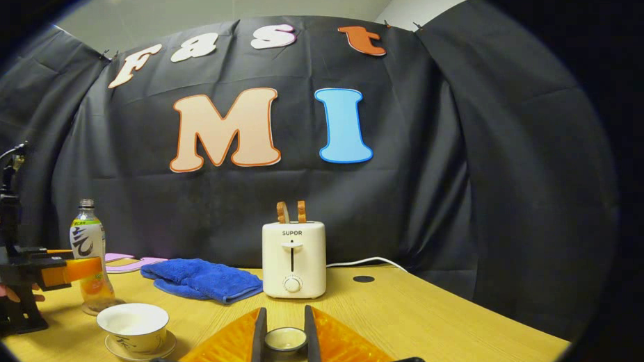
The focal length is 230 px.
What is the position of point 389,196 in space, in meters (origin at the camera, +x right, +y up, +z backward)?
(0.223, -0.052, -0.711)

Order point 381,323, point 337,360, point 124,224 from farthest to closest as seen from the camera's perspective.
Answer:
point 124,224 > point 381,323 > point 337,360

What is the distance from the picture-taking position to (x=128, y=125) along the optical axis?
66.3 centimetres

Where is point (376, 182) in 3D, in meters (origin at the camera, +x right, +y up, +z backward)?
(0.180, -0.002, -0.714)

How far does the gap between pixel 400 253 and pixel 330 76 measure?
766 mm

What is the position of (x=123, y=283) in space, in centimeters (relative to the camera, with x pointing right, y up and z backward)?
(-48.8, -27.2, -32.5)

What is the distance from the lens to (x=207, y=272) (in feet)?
1.386

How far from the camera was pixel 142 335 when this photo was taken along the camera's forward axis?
108 millimetres

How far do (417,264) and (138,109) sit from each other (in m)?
1.319

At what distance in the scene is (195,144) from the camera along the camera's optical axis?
0.667 metres

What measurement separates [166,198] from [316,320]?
0.777m

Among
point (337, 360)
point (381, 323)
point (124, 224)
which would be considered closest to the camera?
point (337, 360)

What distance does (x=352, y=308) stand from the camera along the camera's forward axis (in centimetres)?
34.7

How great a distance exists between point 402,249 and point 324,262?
0.399m

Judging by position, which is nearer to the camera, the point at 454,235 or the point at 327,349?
the point at 327,349

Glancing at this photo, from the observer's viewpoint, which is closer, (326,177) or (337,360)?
(337,360)

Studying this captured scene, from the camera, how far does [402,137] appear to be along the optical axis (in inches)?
29.05

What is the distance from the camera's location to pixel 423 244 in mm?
689

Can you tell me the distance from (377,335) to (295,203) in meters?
0.524

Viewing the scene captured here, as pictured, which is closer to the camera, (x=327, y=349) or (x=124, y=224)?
(x=327, y=349)

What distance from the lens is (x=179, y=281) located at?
38.2 centimetres

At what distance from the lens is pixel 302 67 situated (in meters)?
0.761

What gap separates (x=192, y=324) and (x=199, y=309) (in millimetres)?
64
